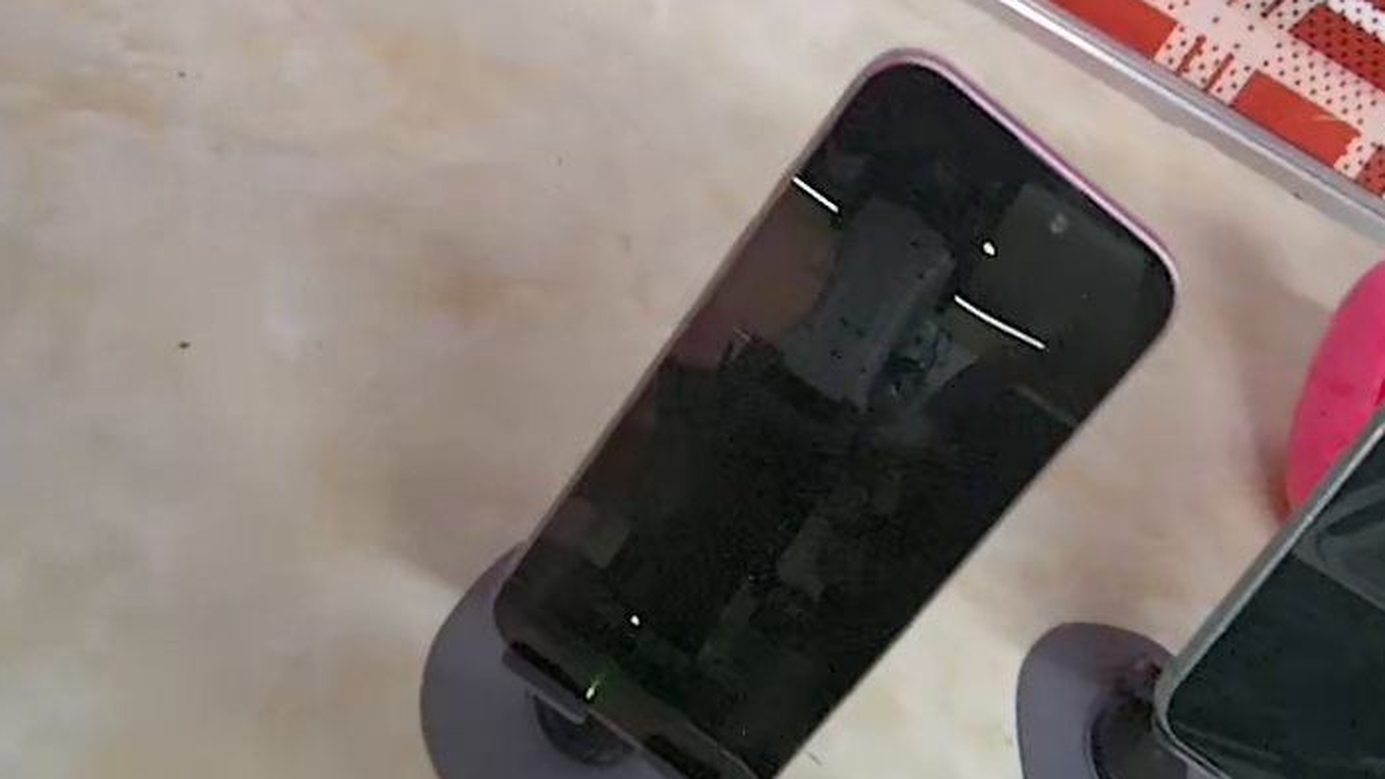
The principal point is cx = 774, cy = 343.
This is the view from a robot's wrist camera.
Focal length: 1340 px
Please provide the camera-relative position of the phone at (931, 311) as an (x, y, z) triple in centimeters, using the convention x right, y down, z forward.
(2.3, -0.6, 24.6)
